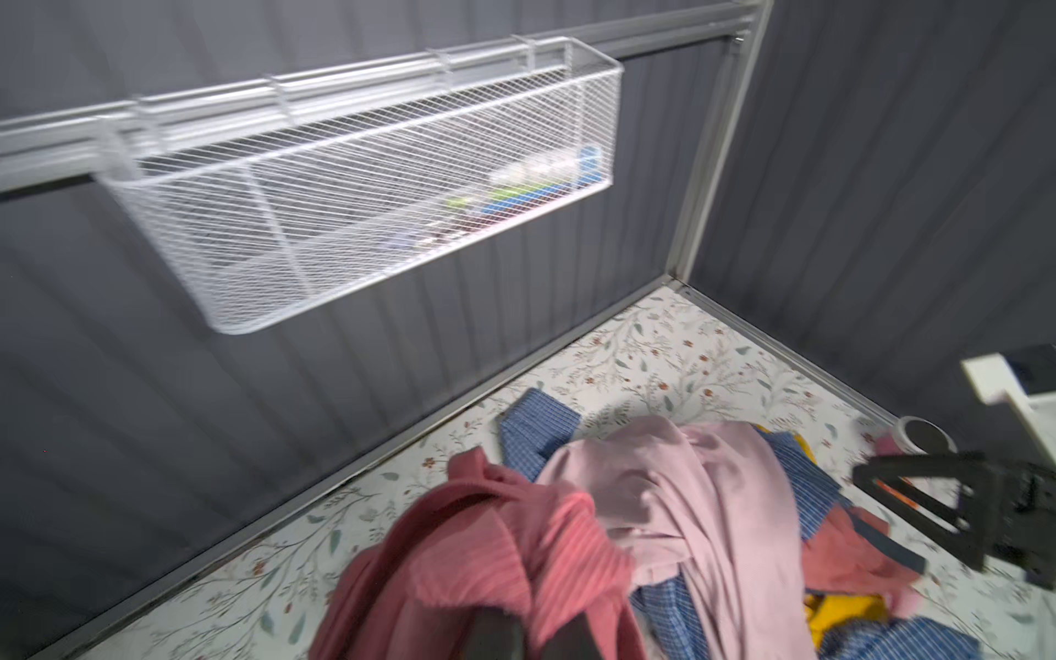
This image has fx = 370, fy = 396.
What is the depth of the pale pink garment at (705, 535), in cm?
38.1
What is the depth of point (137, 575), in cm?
47.7
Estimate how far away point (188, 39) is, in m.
0.26
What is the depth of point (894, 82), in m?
0.48
